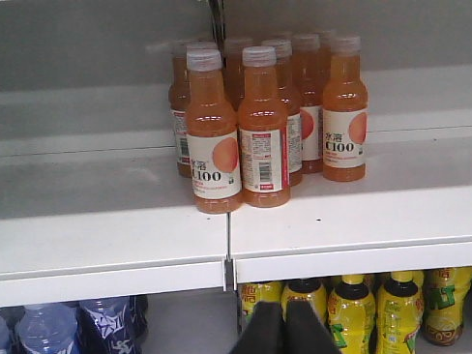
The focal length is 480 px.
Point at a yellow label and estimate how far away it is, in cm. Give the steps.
Location: (398, 313)
Endpoints: (377, 328), (417, 330)
Size in pixels = √((417 − 377)² + (330 − 328)²) = 40 px
Physical size ≈ 5.6 cm
Depth = focal length × physical size / size in pixels = 480 × 5.6 / 40 = 67.2 cm
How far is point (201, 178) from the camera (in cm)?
60.3
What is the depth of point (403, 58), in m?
0.794
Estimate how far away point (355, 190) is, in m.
0.676
